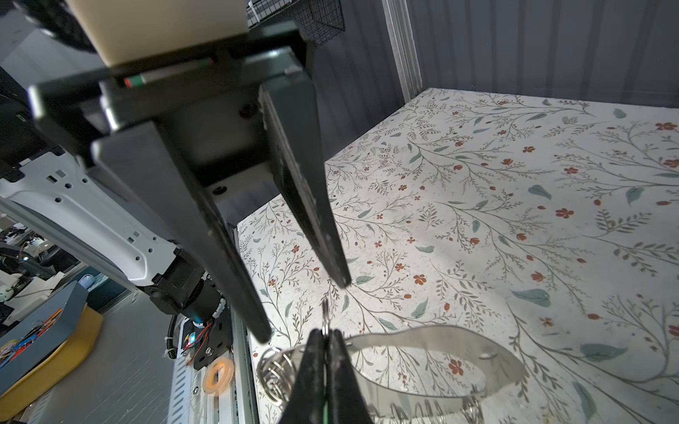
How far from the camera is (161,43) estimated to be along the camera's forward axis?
8.6cm

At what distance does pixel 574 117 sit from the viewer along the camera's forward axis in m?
0.407

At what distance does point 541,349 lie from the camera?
0.232 metres

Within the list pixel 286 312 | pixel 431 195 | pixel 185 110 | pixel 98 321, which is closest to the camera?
pixel 185 110

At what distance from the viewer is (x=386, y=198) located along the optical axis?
481mm

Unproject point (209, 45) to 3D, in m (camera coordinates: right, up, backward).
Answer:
(-0.046, 0.059, -0.093)

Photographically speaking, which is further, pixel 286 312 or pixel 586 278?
pixel 286 312

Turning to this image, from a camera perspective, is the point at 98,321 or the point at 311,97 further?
the point at 98,321

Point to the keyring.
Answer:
(440,336)

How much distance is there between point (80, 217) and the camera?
29.6 cm

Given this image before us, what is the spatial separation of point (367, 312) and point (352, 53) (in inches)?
26.10

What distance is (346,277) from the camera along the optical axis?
0.093 meters

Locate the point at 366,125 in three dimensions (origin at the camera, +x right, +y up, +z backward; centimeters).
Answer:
(13.2, 25.5, -80.3)

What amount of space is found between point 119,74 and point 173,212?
0.165 feet

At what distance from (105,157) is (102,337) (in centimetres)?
78.6

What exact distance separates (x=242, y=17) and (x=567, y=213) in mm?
413

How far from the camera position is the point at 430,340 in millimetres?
278

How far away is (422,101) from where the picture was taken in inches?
27.48
